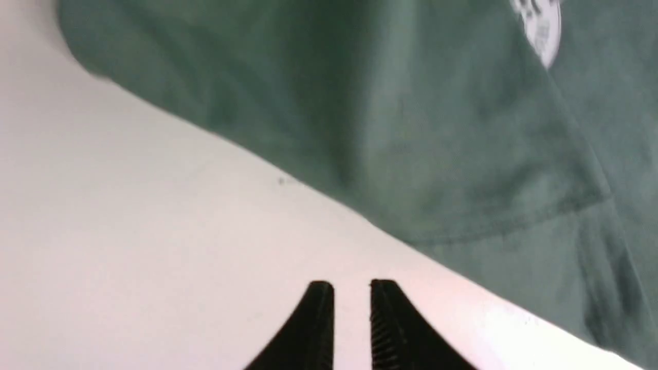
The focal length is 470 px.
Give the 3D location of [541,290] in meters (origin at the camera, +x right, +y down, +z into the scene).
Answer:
(0.101, 0.048, 0.233)

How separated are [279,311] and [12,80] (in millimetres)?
150

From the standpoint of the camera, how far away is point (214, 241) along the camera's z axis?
209 millimetres

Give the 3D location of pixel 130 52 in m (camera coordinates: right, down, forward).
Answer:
(-0.089, -0.060, 0.199)

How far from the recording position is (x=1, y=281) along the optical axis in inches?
7.79

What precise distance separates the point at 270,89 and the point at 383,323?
5.52 inches

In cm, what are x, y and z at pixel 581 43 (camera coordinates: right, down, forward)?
(11.7, -7.3, 22.6)

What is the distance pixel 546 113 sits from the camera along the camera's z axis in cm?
22.5

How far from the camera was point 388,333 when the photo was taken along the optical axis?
8.9 centimetres

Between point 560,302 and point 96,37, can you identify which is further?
point 560,302

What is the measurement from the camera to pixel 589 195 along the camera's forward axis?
0.23 m

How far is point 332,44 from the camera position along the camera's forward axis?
210 millimetres

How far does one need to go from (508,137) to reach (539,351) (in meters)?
0.11

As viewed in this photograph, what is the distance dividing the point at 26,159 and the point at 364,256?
0.15 m

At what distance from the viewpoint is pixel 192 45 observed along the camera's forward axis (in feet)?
0.66

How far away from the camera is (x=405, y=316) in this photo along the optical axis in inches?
3.69

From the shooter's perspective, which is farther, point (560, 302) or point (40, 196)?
point (560, 302)

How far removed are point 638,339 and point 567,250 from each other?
0.07m

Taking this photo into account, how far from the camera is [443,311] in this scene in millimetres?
228

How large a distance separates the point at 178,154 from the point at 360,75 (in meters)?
0.09
